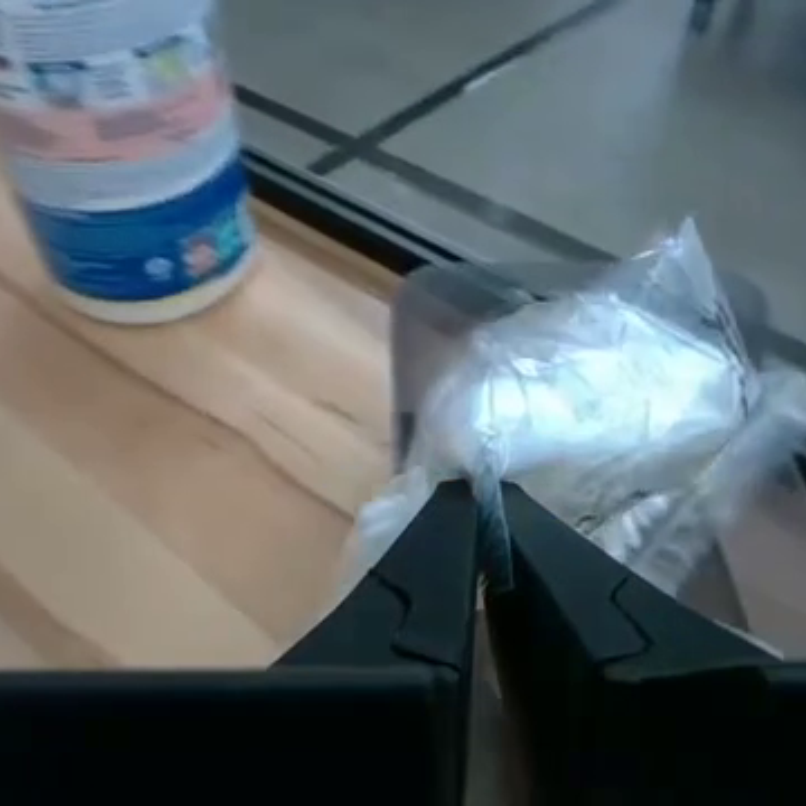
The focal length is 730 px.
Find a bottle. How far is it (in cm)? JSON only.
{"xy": [95, 75], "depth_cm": 26.6}
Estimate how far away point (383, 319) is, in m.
0.372
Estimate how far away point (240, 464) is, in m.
0.311
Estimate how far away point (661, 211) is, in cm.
190.9
